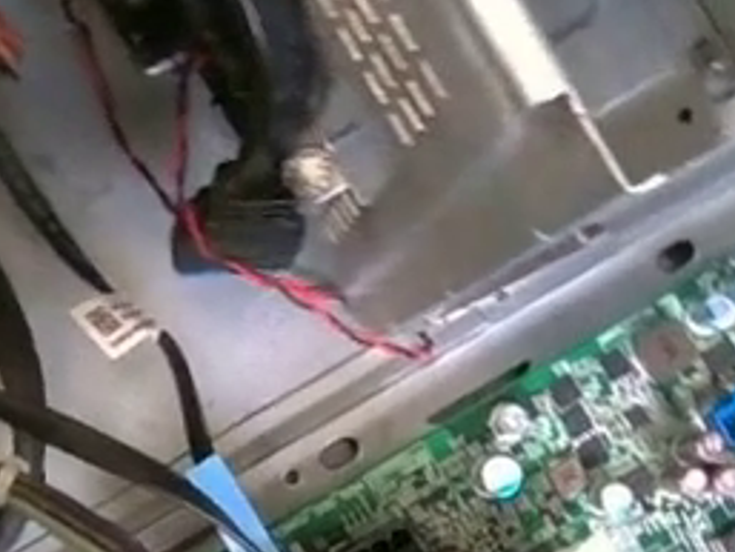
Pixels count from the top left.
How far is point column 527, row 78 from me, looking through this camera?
Close to 0.109 meters.
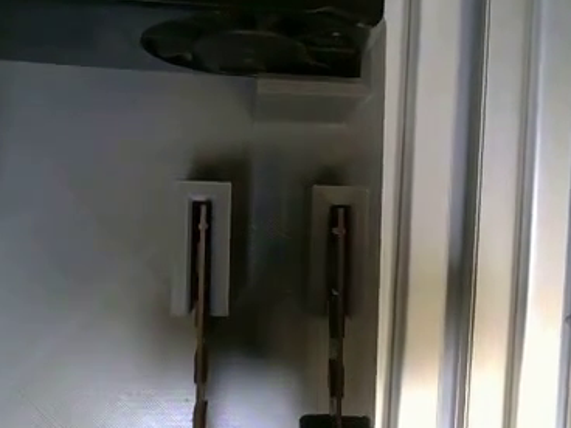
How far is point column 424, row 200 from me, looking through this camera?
Close to 0.190 meters.
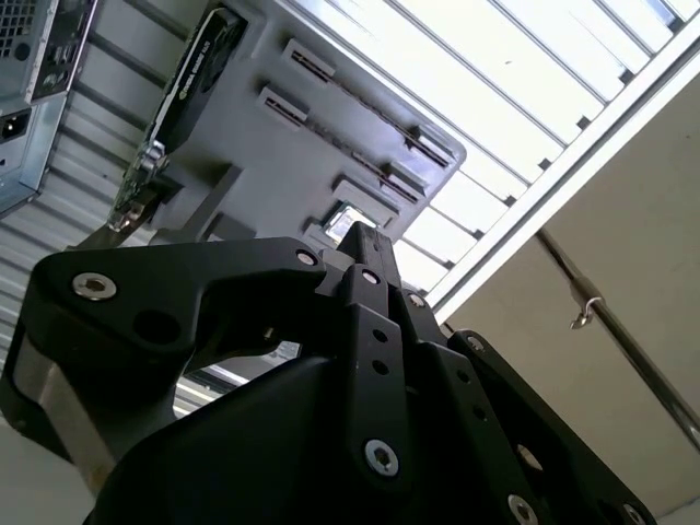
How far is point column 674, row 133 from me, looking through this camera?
Close to 1.129 meters.
